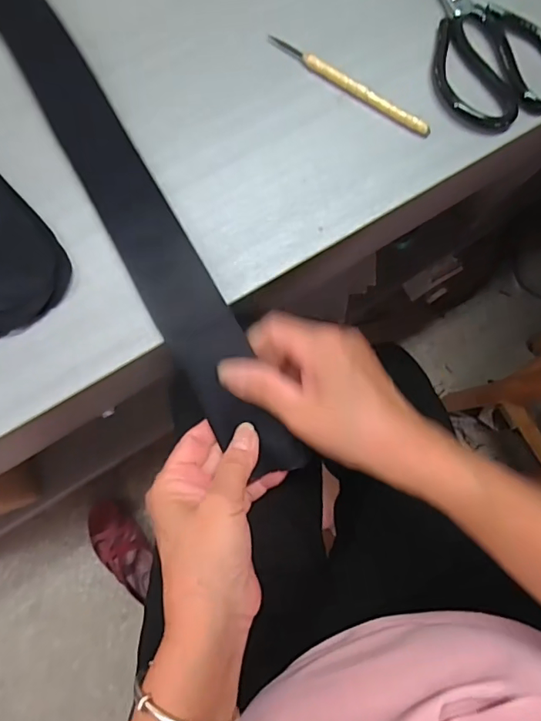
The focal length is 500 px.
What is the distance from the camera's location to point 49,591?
0.976 meters

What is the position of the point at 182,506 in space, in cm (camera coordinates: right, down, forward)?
(-5.2, 8.7, 29.9)

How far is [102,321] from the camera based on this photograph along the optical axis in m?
0.353

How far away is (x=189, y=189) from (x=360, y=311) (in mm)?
706

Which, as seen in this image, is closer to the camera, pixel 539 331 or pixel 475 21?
pixel 475 21

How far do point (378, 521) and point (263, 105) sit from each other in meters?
0.391

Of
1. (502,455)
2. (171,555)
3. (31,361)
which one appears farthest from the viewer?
(502,455)

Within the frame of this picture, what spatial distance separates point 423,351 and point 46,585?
922 mm

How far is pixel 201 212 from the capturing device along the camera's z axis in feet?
1.207

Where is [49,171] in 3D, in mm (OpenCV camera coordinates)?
(-160, -137, 365)

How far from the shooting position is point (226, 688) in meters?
0.282

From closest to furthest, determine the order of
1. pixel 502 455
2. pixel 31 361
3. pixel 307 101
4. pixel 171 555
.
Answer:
1. pixel 171 555
2. pixel 31 361
3. pixel 307 101
4. pixel 502 455

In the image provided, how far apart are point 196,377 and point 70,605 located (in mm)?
871

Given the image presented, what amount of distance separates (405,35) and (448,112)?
0.251ft

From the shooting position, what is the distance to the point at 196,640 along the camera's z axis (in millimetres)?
265

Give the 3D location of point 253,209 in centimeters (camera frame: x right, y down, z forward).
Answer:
(-1.3, -11.2, 37.5)

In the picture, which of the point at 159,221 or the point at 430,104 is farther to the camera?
the point at 430,104

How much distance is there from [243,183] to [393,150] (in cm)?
12.3

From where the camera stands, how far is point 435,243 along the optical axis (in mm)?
960

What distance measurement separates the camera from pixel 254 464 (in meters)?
0.330

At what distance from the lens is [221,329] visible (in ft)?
1.139

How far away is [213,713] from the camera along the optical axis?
0.271 meters

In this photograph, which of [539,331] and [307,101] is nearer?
[307,101]
